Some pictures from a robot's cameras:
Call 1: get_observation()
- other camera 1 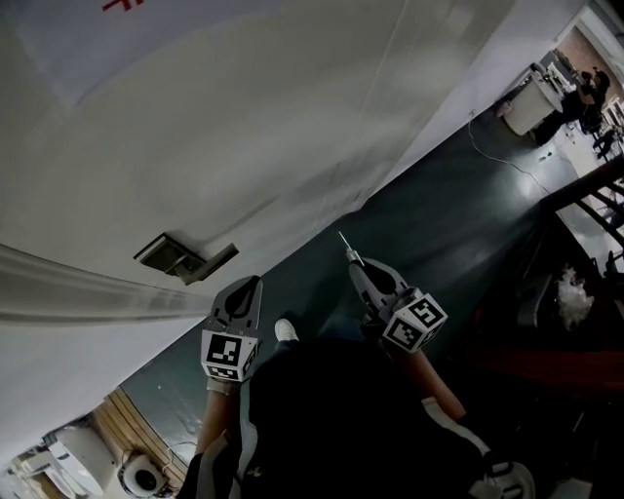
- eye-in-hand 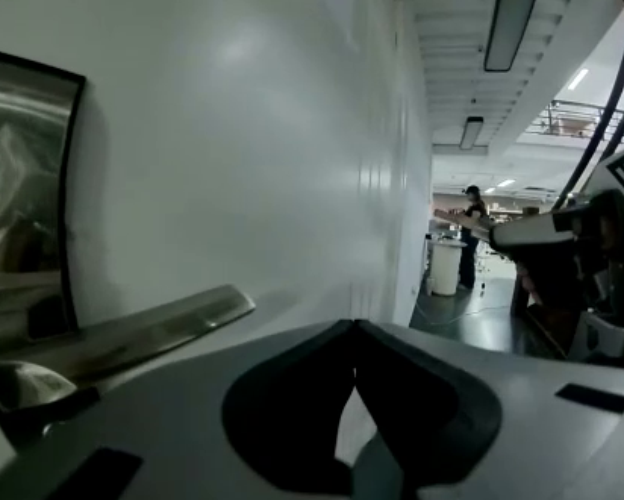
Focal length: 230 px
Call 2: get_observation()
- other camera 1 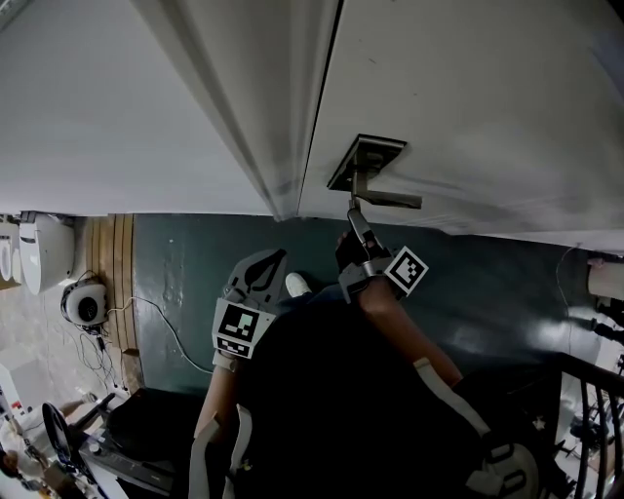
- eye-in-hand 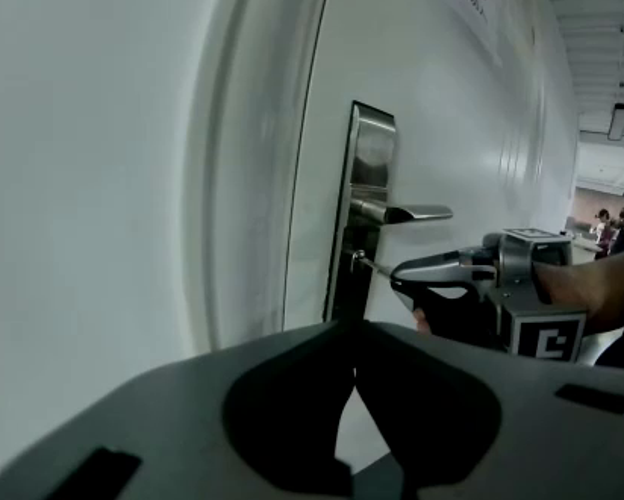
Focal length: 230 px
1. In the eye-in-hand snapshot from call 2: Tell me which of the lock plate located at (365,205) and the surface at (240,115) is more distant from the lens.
The lock plate located at (365,205).
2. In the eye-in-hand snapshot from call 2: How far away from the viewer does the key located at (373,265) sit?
31.1 cm.
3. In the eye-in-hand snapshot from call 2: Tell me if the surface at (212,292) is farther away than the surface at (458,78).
No.
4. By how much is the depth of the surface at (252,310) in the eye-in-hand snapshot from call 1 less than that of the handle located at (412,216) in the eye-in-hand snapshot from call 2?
9.9 cm.
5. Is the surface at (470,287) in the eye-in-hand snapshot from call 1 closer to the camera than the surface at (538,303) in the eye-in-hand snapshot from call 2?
No.
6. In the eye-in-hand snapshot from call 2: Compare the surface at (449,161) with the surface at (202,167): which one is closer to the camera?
The surface at (202,167).
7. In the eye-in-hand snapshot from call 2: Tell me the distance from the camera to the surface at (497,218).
53.5 cm.
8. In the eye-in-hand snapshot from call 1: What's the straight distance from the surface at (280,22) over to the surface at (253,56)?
7.2 cm.
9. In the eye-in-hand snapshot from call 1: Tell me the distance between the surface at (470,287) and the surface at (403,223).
292.4 cm.
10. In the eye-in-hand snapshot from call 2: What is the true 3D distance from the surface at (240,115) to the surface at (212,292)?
16.2 cm.
